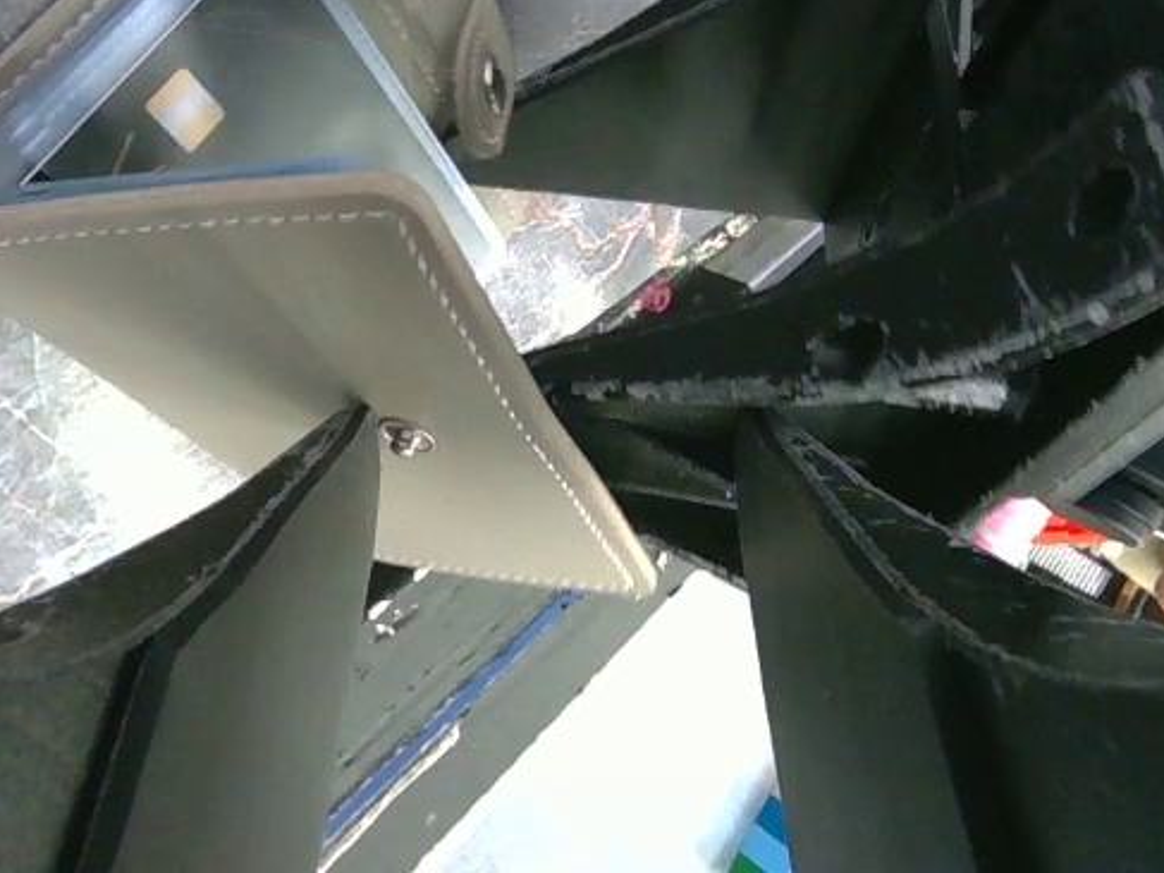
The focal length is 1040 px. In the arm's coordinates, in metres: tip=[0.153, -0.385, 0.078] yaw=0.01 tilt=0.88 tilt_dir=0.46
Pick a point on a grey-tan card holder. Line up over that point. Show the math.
Grey-tan card holder: at (266, 297)
Spot straight below the gripper: (275, 272)
Gap right in the image ≈ -0.034 m
Gap up in the image ≈ 0.031 m (as if seen from straight overhead; perspective puts the point's pixel below the landing spot)
Image right, in the arm's axes = (cos(yaw), sin(yaw)) = (cos(0.01), sin(0.01)) = (1.000, 0.010)
Image up, in the arm's axes = (-sin(yaw), cos(yaw)) = (-0.010, 1.000)
Move = gap right × image right + gap up × image up = -0.034 × (1.000, 0.010) + 0.031 × (-0.010, 1.000) = (-0.034, 0.031) m
Target = tip + move = (0.153, -0.385) + (-0.034, 0.031) = (0.119, -0.354) m
Distance to move = √((-0.034)² + 0.031²) = 0.046 m
Already lined up (within 0.02 m)? 0.046 ≥ 0.02, so no
